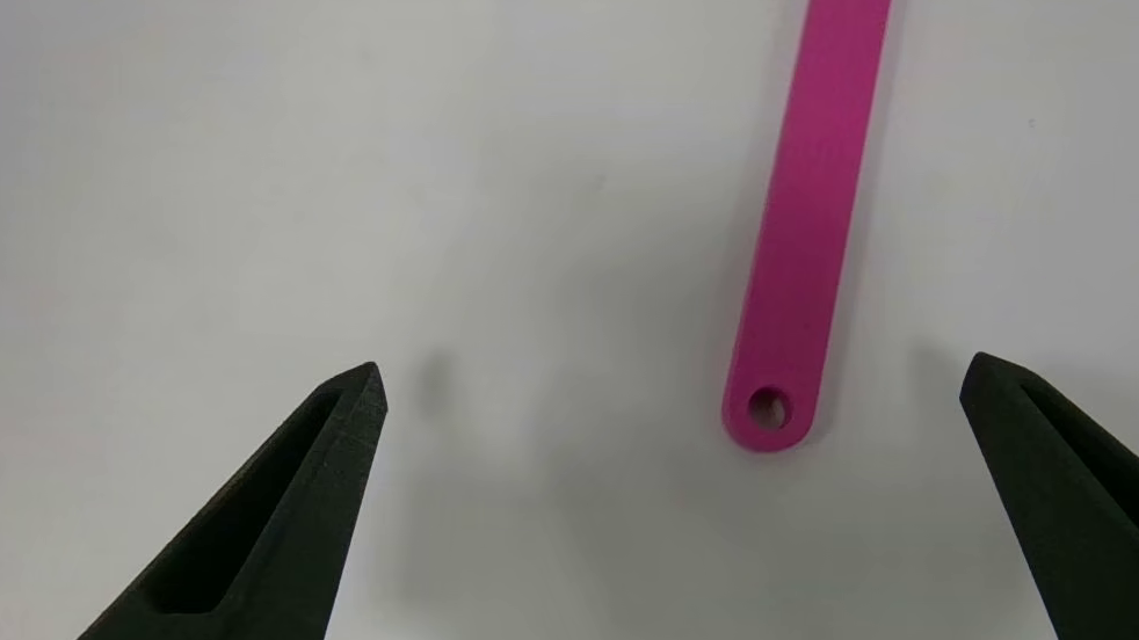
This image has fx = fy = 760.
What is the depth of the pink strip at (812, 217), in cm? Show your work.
Physical size ~ 1.8 cm
Opposite edges: (766, 208), (849, 225)
Size in pixels = sqrt((849 - 766)**2 + (225 - 208)**2) = 85 px
Depth = focal length * physical size / size in pixels = 760 * 1.8 / 85 = 16.1 cm
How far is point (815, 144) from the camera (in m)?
0.16
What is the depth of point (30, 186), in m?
0.17
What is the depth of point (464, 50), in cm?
17.2
